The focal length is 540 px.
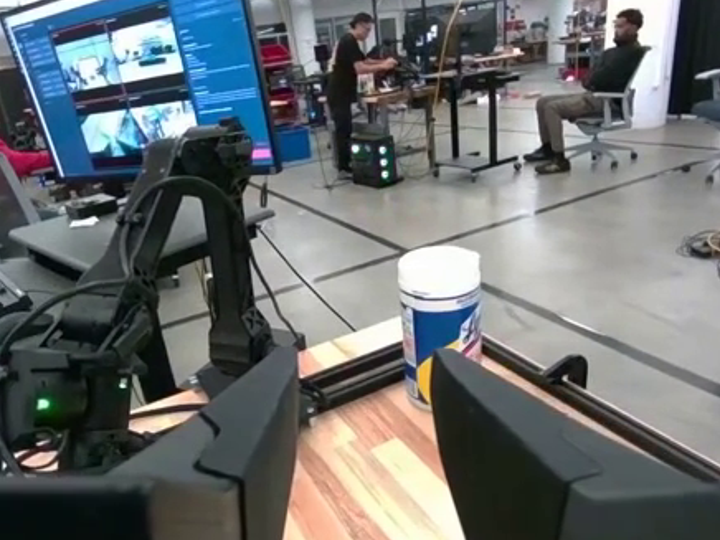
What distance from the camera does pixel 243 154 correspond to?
1.993 ft

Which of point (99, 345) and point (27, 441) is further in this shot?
point (99, 345)

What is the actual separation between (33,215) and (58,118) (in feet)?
4.523

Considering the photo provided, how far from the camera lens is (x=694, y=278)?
3069 millimetres

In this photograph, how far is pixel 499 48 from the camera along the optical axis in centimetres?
520.8

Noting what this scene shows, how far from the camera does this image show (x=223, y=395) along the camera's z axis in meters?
0.080

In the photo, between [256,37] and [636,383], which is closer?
[256,37]

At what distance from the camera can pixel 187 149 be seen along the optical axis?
1.813 ft

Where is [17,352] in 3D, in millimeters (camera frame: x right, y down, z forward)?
(-273, 66, 401)

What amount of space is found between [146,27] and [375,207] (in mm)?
3871

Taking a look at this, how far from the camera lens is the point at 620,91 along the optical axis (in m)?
4.943

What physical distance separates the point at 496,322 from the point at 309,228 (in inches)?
84.67

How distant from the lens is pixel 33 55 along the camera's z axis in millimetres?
1227

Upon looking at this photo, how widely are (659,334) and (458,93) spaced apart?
3.393 meters

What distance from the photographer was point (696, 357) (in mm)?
2381

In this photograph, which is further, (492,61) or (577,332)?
(492,61)

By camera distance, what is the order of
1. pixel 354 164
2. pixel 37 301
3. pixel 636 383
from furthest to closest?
pixel 354 164
pixel 636 383
pixel 37 301

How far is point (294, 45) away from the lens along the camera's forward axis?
18.519 ft

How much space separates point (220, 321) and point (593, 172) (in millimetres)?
5231

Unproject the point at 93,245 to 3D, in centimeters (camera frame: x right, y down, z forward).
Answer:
(-61.4, -5.7, 118.0)

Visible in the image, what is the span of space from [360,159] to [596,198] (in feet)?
7.548

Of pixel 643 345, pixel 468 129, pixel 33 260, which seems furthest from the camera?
pixel 468 129

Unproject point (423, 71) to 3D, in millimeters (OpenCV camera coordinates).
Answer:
(605, -1930, 5302)
